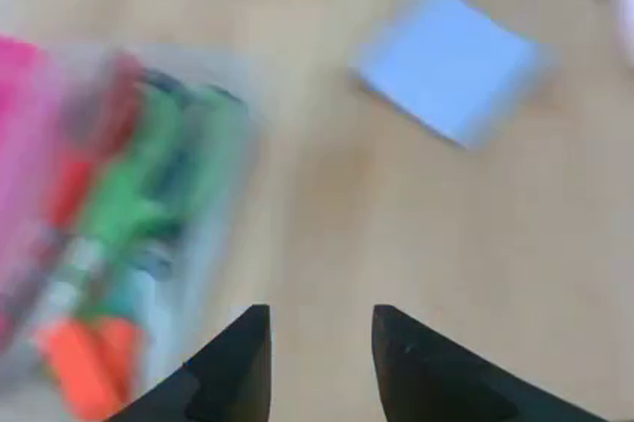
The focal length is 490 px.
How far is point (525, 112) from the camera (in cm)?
25.8
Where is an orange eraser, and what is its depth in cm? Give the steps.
Position in the image: (88, 388)
Edges: (58, 381), (103, 362)
Size in pixels = sqrt((103 - 58)**2 + (381 - 362)**2) = 49 px
Physical size ~ 2.3 cm
Distance from the camera = focal length * physical size / size in pixels = 490 * 2.3 / 49 = 23.0 cm
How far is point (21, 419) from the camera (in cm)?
23.5
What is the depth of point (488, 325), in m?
0.222
